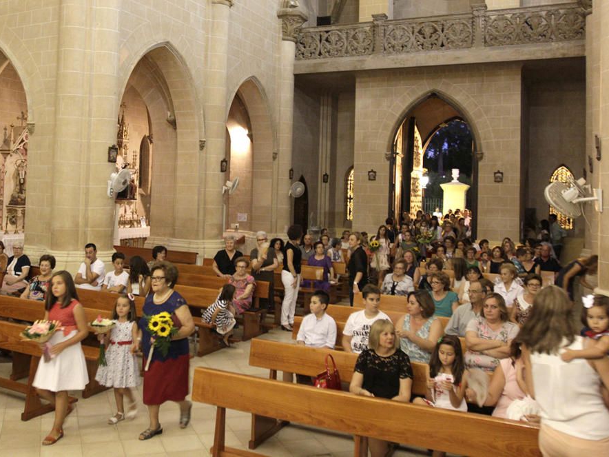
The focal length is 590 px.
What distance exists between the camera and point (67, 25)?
37.9 feet

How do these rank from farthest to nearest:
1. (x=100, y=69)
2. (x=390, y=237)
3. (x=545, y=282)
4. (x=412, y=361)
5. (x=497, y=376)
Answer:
(x=390, y=237) → (x=100, y=69) → (x=545, y=282) → (x=412, y=361) → (x=497, y=376)

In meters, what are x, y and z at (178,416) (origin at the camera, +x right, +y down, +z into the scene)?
(-1.29, 1.92, 6.03)

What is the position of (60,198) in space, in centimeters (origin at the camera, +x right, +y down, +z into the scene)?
(-477, -58, 1157)

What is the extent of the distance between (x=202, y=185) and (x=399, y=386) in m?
11.0

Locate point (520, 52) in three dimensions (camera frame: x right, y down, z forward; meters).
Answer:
(5.92, -4.83, 15.92)

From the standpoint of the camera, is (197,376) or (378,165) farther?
(378,165)

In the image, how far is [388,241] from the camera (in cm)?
1406

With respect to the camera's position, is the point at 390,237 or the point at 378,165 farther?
the point at 378,165

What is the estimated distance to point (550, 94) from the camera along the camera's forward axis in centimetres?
1872

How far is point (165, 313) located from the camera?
5.27 metres

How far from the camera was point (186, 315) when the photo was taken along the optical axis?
5415 mm

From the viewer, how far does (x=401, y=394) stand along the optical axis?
4611 mm

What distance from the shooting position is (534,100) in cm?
1898

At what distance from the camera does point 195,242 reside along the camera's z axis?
1468 cm

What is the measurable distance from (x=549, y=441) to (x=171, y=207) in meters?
13.3

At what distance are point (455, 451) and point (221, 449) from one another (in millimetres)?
1920

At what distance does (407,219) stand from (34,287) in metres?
12.1

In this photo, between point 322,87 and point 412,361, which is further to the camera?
point 322,87

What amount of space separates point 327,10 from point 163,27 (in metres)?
9.56

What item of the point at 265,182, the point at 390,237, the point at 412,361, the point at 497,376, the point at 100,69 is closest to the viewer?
the point at 497,376

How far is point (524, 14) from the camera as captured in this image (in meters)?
16.0

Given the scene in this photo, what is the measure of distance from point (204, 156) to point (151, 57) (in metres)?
2.65
